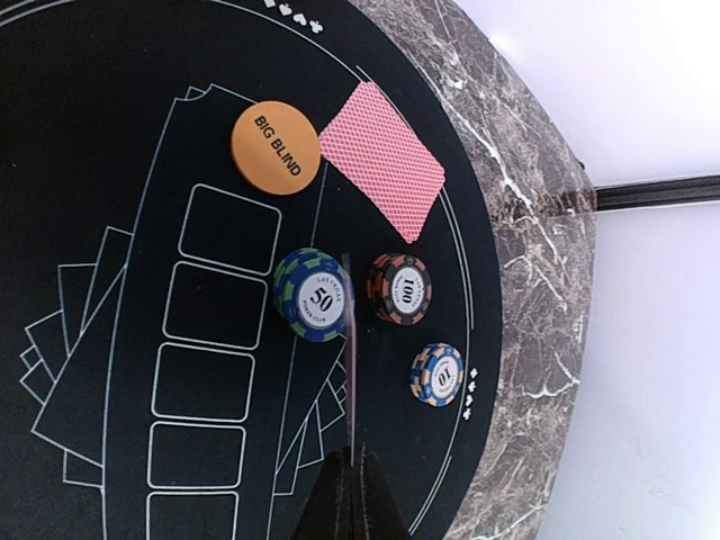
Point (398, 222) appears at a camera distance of 23.3 centimeters.
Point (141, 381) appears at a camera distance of 14.1 centimeters.
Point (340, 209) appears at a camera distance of 20.7 centimeters.
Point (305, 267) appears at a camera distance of 17.8 centimeters.
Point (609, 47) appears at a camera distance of 30.6 centimeters.
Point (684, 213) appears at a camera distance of 45.2 centimeters.
